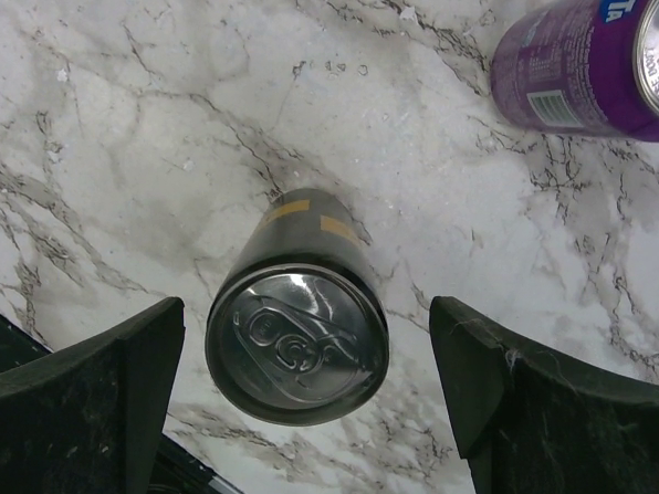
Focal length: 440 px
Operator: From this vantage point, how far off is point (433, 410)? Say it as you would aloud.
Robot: thirty-one centimetres
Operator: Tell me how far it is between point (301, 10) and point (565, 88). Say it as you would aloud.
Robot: fourteen centimetres
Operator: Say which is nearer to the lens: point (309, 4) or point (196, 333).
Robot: point (309, 4)
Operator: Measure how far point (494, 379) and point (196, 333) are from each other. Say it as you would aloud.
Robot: twenty-three centimetres
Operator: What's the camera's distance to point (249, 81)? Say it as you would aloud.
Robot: twenty-four centimetres
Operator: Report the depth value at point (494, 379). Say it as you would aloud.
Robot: nine centimetres
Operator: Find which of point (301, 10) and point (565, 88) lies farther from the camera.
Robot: point (301, 10)
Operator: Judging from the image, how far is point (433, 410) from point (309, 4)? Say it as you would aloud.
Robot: twenty-eight centimetres
